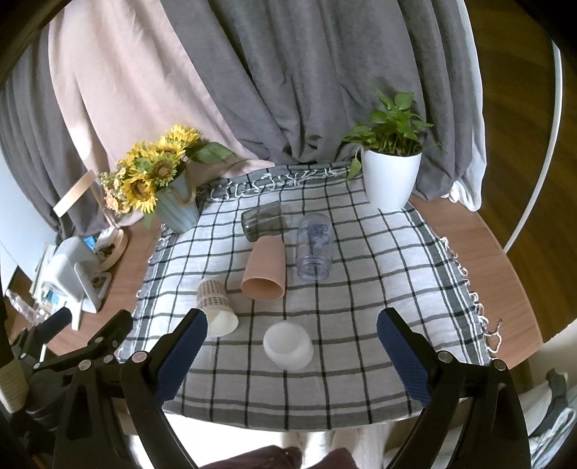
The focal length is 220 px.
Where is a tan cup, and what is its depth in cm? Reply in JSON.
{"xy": [265, 271], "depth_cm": 35.8}
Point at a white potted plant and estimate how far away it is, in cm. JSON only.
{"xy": [391, 169], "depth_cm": 40.3}
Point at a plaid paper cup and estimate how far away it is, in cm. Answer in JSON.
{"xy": [216, 307], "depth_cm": 32.8}
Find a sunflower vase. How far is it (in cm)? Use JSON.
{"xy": [162, 180], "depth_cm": 39.2}
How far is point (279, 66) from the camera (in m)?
0.399
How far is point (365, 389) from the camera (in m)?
0.263
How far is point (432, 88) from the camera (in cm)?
31.4
